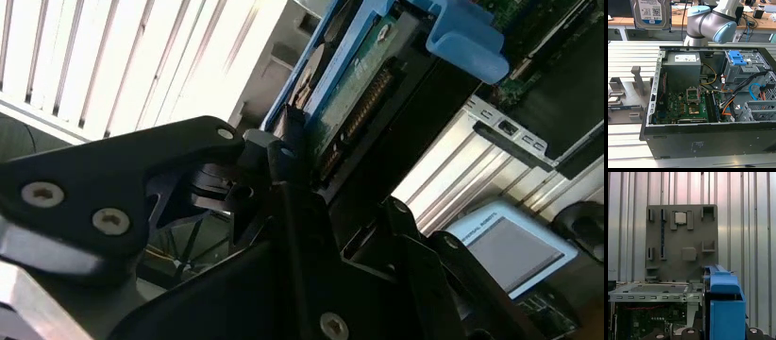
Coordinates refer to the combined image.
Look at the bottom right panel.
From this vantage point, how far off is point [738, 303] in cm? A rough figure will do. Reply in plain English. Point [738, 303] appears at a camera distance of 11 centimetres.
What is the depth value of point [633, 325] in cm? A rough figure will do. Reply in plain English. Relative to the camera, point [633, 325] sits at a depth of 52 centimetres.
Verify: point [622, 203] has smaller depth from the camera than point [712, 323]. nope
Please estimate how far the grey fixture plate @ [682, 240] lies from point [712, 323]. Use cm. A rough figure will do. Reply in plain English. The segment joining the grey fixture plate @ [682, 240] and point [712, 323] has a length of 43 centimetres.
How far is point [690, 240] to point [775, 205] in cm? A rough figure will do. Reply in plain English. The estimated distance from point [775, 205] to point [690, 240] is 28 centimetres.
